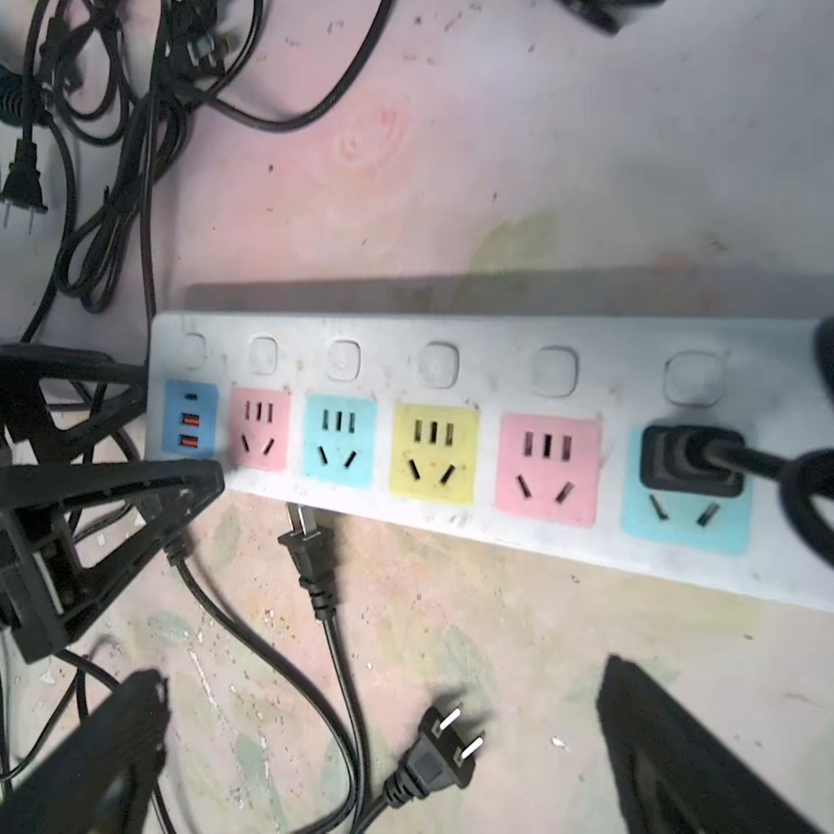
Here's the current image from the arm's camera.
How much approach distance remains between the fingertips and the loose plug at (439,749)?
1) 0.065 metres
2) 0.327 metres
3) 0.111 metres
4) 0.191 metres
1)
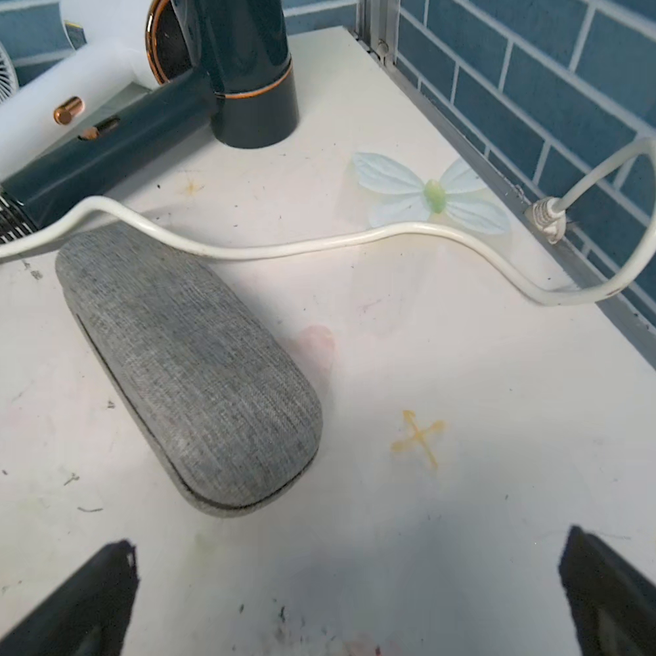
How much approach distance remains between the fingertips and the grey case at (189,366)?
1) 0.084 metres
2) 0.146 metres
1)
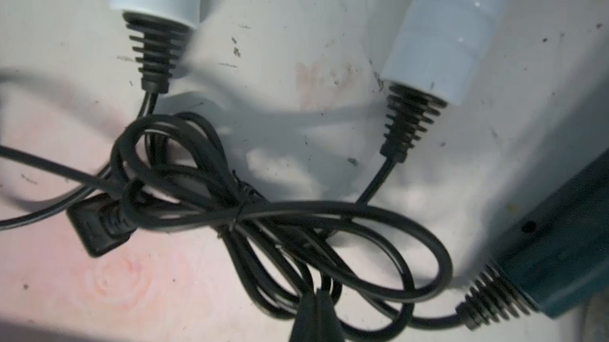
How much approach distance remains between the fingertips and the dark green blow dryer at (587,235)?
0.016 metres
